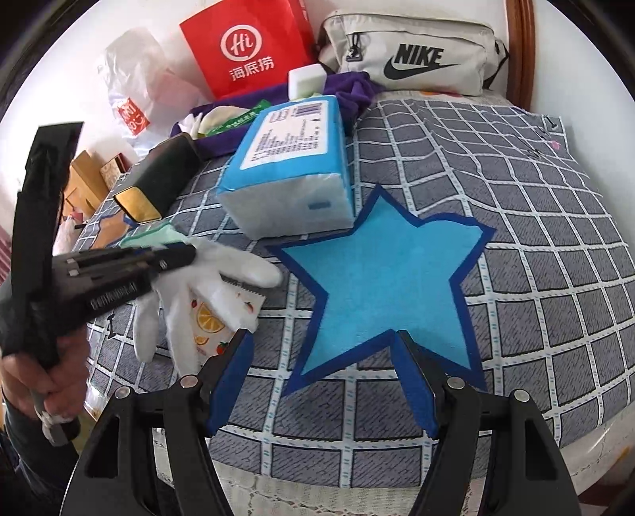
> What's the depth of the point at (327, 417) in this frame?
112 mm
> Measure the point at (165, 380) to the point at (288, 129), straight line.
224 mm
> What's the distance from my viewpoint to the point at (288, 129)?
180 mm
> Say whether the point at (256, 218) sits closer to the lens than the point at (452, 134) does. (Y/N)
Y
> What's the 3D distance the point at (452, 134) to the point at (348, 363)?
282 mm
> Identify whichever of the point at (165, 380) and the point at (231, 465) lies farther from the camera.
the point at (165, 380)
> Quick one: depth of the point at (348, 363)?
125 mm
